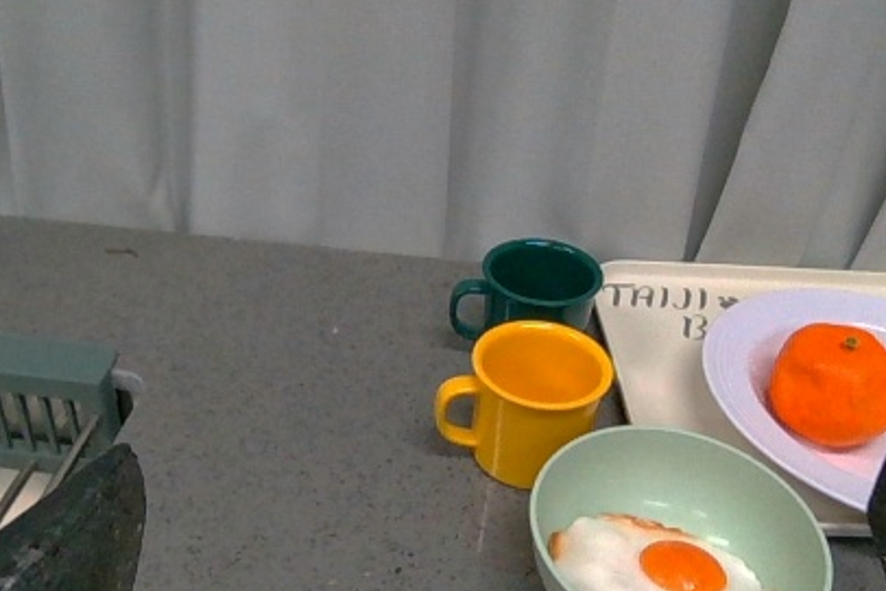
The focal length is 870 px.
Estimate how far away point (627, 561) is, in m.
0.41
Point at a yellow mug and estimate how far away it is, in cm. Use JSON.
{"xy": [540, 380], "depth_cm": 50.6}
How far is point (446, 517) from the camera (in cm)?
46.8
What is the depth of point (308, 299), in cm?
64.5
